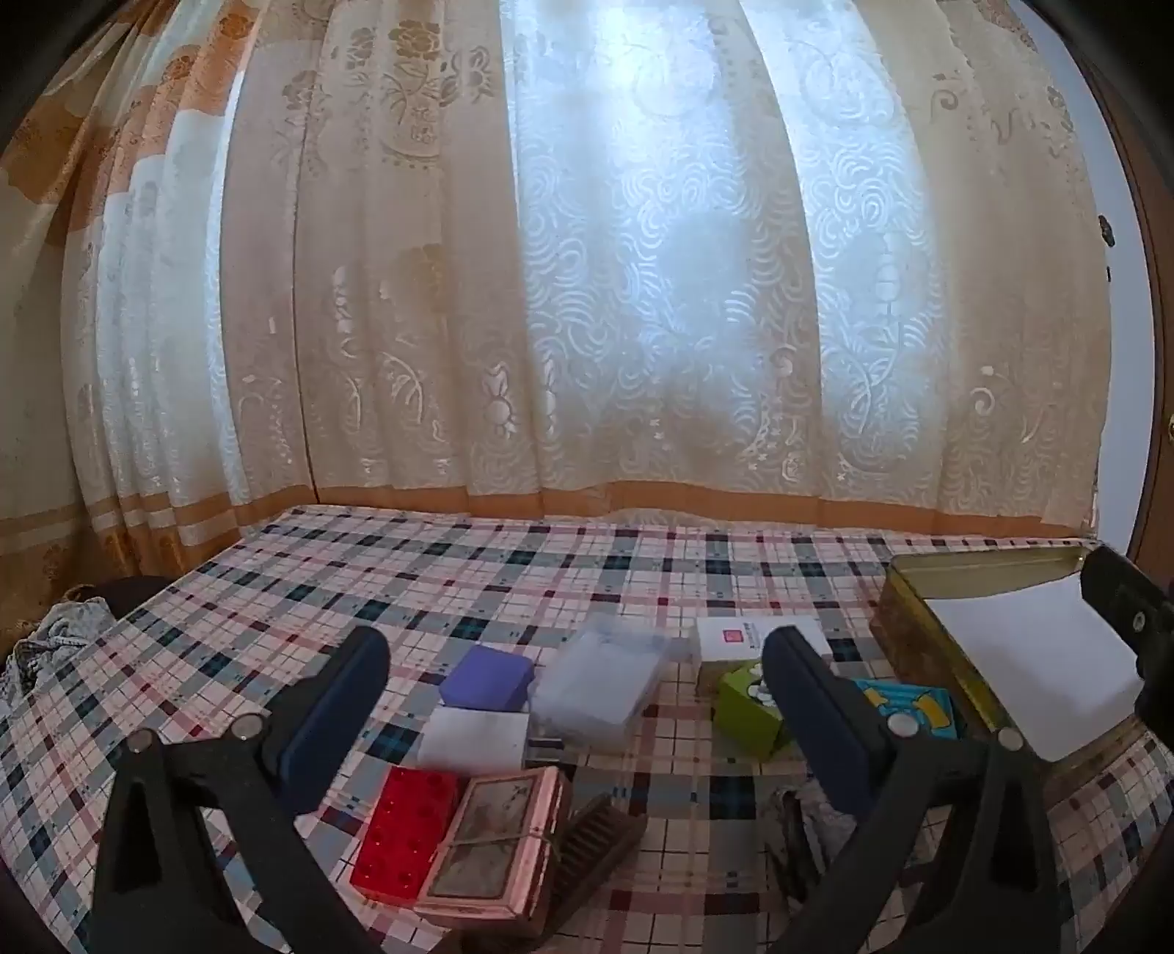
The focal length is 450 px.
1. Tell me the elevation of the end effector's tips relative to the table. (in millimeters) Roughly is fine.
103 millimetres
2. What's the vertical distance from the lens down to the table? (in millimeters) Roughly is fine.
182 millimetres
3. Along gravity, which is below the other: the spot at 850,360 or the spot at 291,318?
the spot at 850,360
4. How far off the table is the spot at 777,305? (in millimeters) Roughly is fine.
217 millimetres
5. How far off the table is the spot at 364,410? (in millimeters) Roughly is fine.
123 millimetres
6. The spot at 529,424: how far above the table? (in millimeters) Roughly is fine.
101 millimetres
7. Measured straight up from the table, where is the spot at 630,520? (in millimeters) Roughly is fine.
0 millimetres
